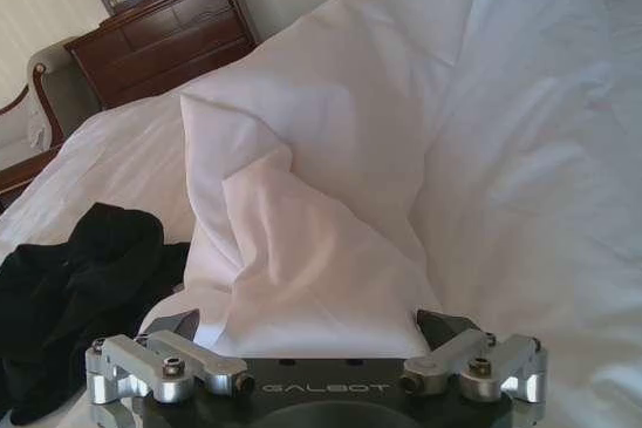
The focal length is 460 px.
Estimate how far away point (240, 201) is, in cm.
27.8
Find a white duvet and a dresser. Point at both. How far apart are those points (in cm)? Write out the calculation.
White duvet: pixel (424, 148), depth ≈ 39.0 cm
Dresser: pixel (188, 31), depth ≈ 288.1 cm
Gap across the image ≈ 131.5 cm
Depth gap = 288.1 − 39.0 = 249.1 cm
Distance = √(gap across the image² + depth gap²) = √(131.5² + 249.1²) = 281.7 cm
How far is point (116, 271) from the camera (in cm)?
55.2
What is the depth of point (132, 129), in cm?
126.0
